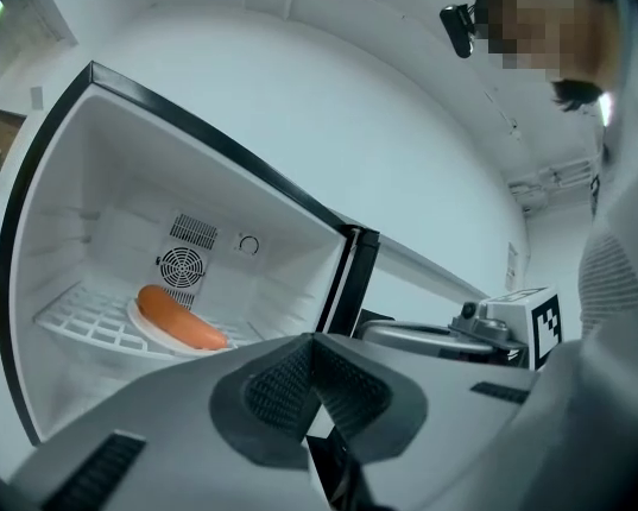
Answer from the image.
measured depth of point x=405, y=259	109.8 centimetres
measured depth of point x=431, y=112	124.7 centimetres
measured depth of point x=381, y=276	104.4 centimetres
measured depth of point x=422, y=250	110.8 centimetres
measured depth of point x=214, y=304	35.9 centimetres
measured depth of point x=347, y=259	29.8 centimetres
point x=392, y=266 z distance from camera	106.7 centimetres
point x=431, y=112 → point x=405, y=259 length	145.6 centimetres
